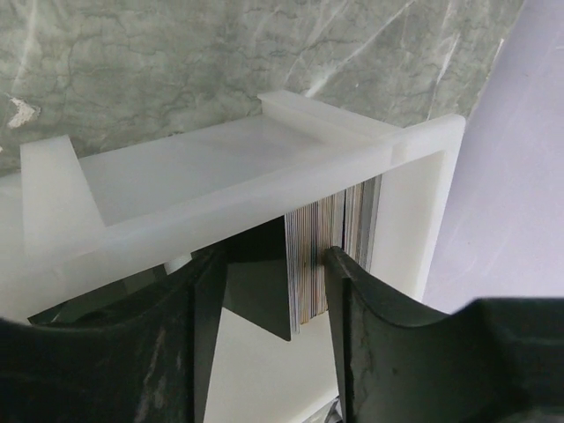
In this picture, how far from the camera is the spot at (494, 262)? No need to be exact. I'd say 30 centimetres.
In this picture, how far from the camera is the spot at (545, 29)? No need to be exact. I'd say 28 centimetres.
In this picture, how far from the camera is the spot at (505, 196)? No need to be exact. I'd say 30 centimetres.
